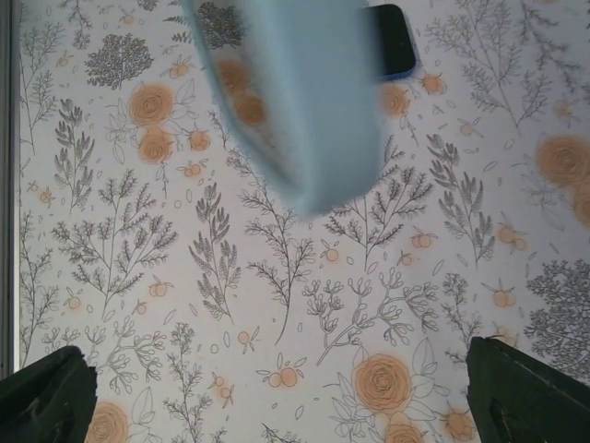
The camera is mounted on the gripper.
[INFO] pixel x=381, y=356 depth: 11.1 inches.
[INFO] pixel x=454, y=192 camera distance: 12.2 inches.
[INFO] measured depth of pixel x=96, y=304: 11.7 inches.
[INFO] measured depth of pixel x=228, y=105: 13.3 inches.
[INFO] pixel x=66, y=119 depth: 13.4 inches.
